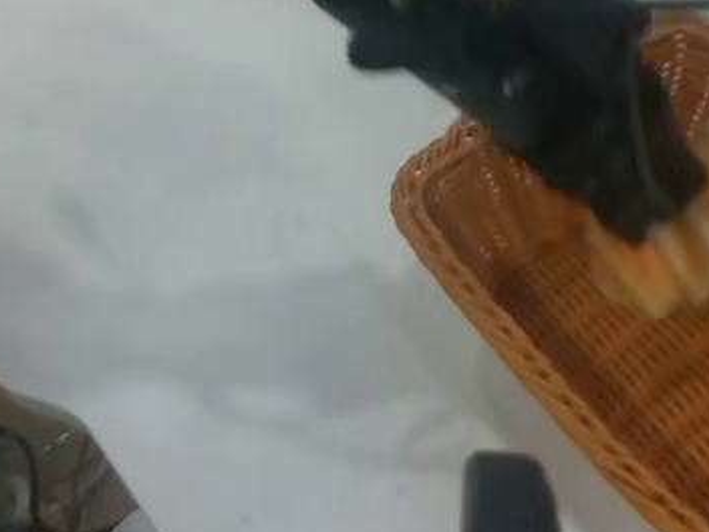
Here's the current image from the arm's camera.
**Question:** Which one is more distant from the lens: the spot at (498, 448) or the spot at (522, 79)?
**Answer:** The spot at (498, 448)

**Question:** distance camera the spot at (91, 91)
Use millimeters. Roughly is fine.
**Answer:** 738 millimeters

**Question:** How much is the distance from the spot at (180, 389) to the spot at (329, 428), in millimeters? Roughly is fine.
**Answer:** 80 millimeters

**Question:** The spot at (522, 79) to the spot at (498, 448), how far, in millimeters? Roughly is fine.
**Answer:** 220 millimeters

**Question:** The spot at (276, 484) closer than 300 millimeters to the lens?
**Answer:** No

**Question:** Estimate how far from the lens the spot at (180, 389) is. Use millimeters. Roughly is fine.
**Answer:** 616 millimeters

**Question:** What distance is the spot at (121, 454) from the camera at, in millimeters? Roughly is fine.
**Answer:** 599 millimeters

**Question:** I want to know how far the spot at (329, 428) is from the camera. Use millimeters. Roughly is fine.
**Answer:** 596 millimeters

